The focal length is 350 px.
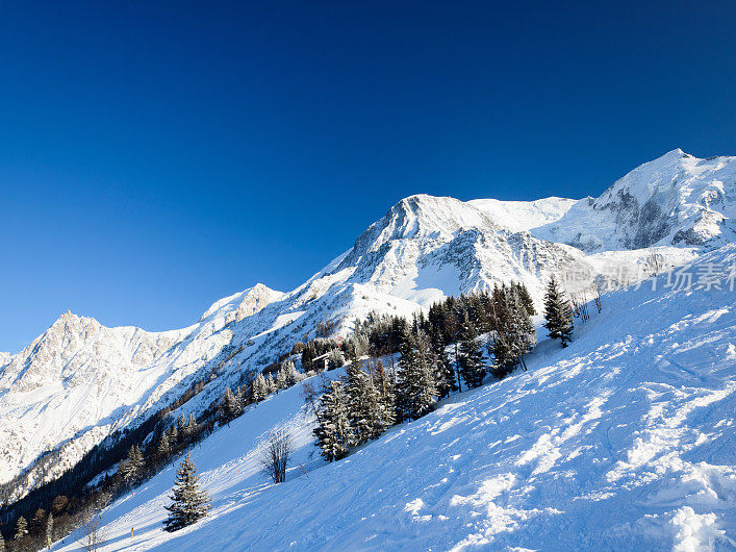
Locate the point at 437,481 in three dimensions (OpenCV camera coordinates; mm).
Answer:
(2504, 7300, 12165)

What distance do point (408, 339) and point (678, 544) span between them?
38.1 m

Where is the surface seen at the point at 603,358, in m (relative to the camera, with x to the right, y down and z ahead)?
(13.82, 4.89, 19.84)

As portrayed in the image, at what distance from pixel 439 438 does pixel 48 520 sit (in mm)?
98847

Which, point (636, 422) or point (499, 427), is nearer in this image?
point (636, 422)

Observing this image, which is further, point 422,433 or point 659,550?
point 422,433

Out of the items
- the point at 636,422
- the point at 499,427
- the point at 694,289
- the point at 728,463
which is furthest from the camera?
the point at 694,289

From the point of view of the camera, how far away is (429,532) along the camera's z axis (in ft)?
29.3

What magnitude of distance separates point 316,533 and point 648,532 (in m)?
10.2

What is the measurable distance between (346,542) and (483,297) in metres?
73.7

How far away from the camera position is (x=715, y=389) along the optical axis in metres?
10.6

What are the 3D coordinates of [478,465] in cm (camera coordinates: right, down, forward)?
(394, 671, 1211)

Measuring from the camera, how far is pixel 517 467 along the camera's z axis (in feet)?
34.8

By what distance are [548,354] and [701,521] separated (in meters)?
42.8

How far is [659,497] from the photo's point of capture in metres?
6.80

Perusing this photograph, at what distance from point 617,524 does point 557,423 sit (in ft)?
22.4

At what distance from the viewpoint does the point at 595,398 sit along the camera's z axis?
14029mm

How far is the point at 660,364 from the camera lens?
48.3ft

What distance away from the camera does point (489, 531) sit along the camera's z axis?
7895 millimetres

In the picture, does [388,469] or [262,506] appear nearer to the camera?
[388,469]

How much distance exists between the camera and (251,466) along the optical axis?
4269 centimetres

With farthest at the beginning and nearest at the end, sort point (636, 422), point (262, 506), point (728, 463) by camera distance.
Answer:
point (262, 506)
point (636, 422)
point (728, 463)

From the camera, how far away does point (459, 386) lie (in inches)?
1739
